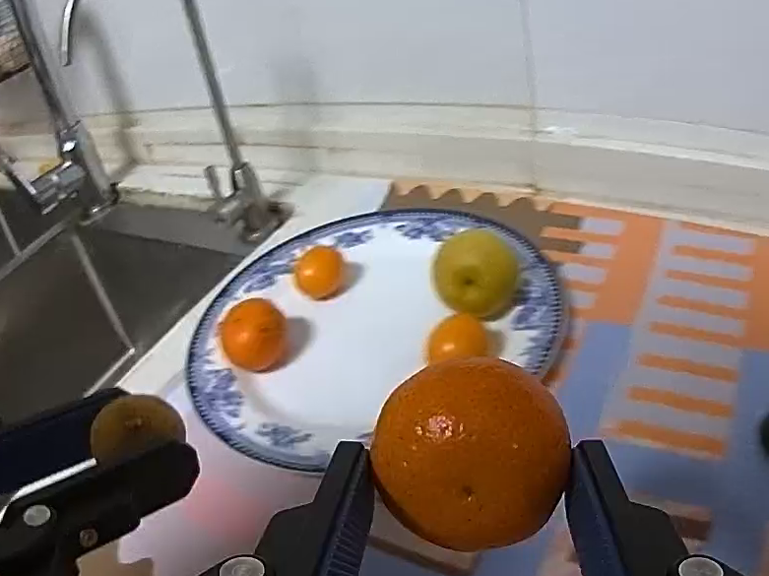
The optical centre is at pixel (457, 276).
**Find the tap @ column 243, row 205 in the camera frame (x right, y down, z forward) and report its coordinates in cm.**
-18.4, -7.2, 46.8

